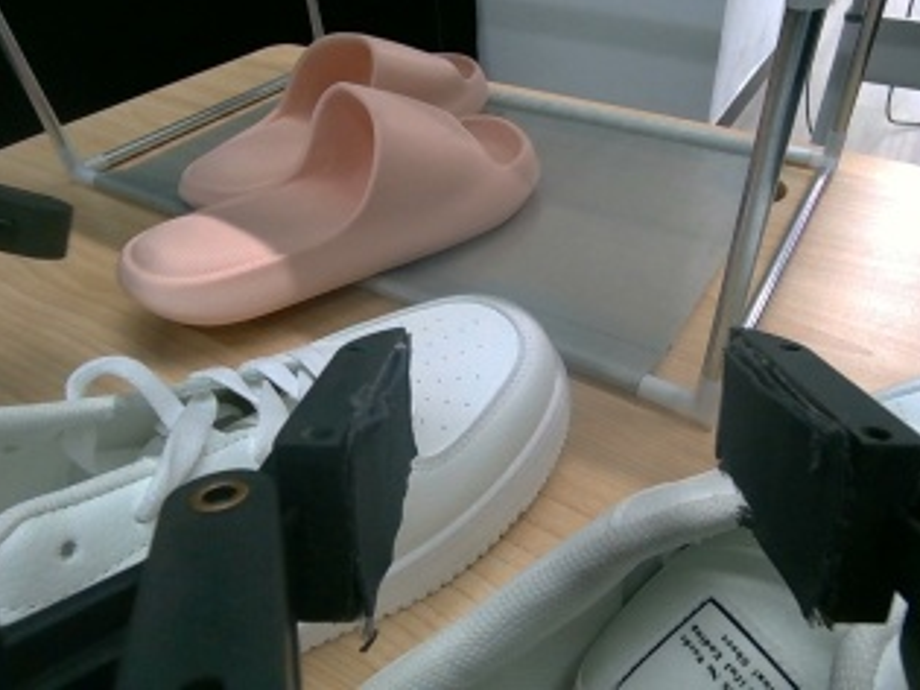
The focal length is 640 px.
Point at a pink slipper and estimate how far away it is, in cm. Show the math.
Location: (416, 176)
Endpoints: (122, 268), (507, 122)
Apparent size = sqrt((507 - 122)^2 + (268 - 122)^2) = 412 px
Physical size ≈ 23.2 cm
Distance from the camera = focal length * physical size / apparent size = 640 * 23.2 / 412 = 36.0 cm
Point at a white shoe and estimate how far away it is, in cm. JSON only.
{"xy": [74, 492], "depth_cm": 13.8}
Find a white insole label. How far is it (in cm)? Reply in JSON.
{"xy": [708, 653], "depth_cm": 14.6}
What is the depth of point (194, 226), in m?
0.329
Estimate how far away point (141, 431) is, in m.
0.185
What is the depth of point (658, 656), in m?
0.149
